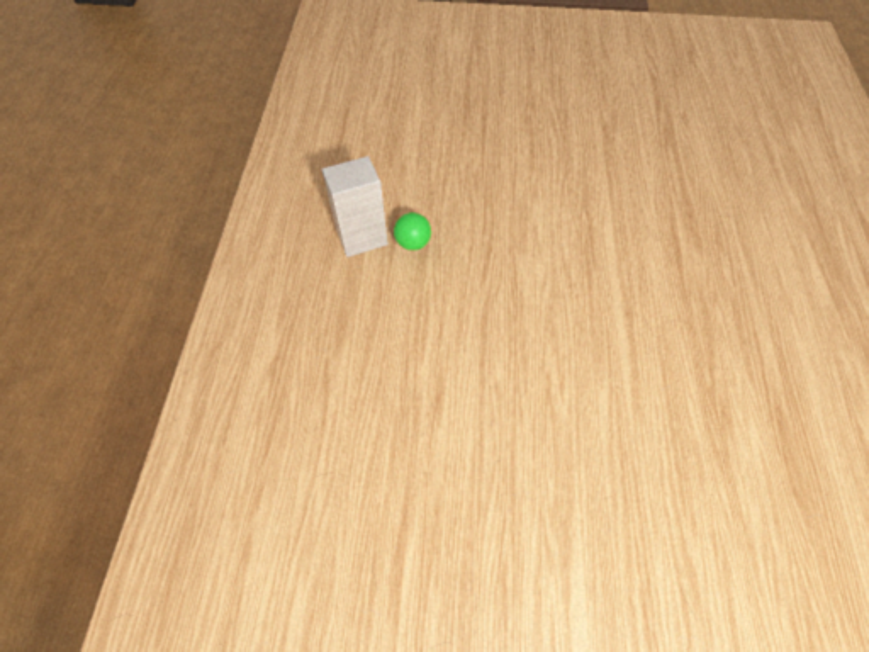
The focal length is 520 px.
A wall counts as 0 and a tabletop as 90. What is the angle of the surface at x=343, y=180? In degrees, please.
89

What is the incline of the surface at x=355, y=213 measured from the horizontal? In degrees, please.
90

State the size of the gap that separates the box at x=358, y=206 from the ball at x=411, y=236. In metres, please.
0.008

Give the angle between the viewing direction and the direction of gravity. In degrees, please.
29

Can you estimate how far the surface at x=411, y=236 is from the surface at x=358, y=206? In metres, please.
0.063

